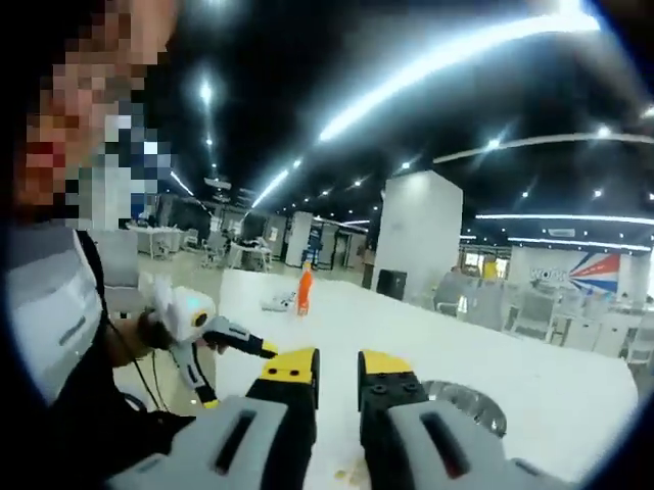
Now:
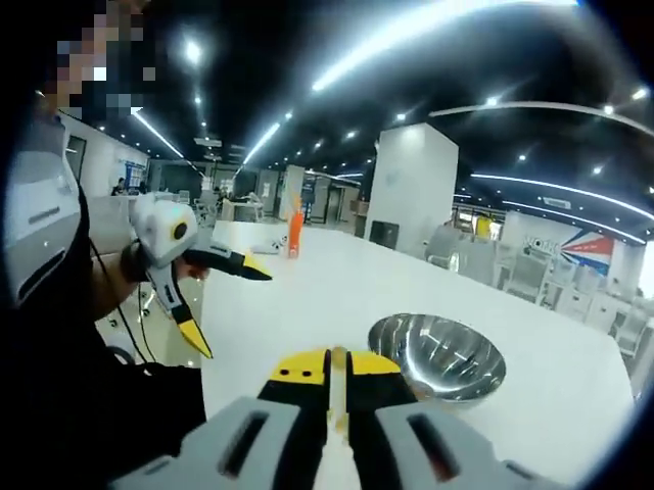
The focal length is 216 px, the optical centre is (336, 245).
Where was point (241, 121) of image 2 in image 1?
[251, 166]
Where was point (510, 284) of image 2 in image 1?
[519, 322]
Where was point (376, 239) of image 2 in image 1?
[384, 288]
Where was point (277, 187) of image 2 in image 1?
[285, 232]
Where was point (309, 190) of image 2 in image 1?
[316, 237]
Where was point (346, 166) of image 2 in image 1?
[353, 213]
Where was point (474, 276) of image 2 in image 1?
[483, 320]
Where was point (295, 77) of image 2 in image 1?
[304, 123]
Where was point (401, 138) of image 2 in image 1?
[406, 186]
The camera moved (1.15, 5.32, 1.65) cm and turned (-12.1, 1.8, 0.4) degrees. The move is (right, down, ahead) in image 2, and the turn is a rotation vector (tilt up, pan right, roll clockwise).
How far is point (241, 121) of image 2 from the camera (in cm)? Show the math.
In image 1: (251, 166)
Lens distortion: too large to triangulate
Depth ~ 407.1 cm
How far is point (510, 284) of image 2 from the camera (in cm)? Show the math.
In image 1: (519, 322)
Lens distortion: too large to triangulate
Depth ~ 166.5 cm
